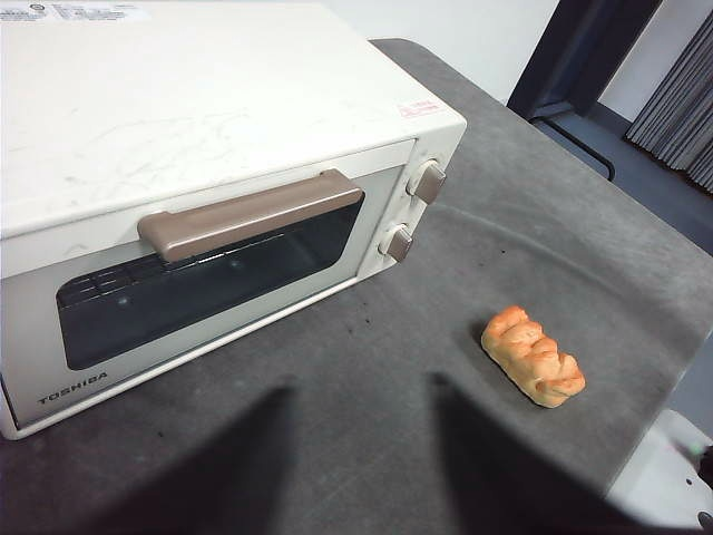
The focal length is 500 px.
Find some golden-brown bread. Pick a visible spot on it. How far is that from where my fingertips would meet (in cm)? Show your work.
Where the fingertips would meet: at (369, 389), depth ≈ 12.3 cm
Golden-brown bread: at (533, 354), depth ≈ 49.9 cm
Ahead = object depth − fingertip depth = 49.9 − 12.3 = 37.6 cm
Right of the fingertips ≈ 16.4 cm
Down from the fingertips ≈ 5.6 cm
Distance = √(ahead² + right² + down²) = √(37.6² + 16.4² + 5.6²) = 41.4 cm
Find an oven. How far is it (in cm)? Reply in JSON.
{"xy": [223, 167], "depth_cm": 28.3}
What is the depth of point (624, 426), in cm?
52.7
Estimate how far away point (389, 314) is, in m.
0.53
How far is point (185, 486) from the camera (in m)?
0.08
